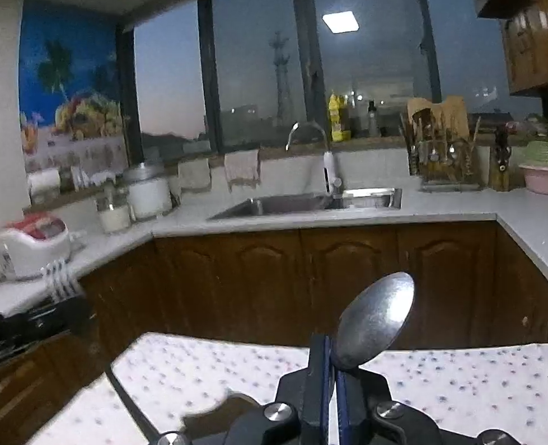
Not the pixel distance, the real one: how far is the point at (280, 338) from the point at (466, 153)?
Answer:
Roughly 114 centimetres in a straight line.
From where the camera stands, is the point at (192, 85) or the point at (466, 153) closer?
Answer:
I'd say the point at (466, 153).
Report the depth value at the point at (424, 243).
Answer:
It's 112 centimetres away.
The point at (358, 126) is how far from the camera?
Answer:
Around 170 centimetres.
Please compute the straight-line distance between the point at (358, 126) and the point at (266, 153).
Answer:
Approximately 51 centimetres.
Please tell me the depth of the point at (44, 223) as seen from the camera.
Answer:
Somewhere near 110 centimetres.
From the camera's point of view, which is nearer: the point at (280, 338) or the point at (266, 153)?
Answer:
The point at (280, 338) is in front.
Kindly provide the distance between the point at (424, 243) and the point at (44, 223).
Answer:
It's about 140 centimetres.
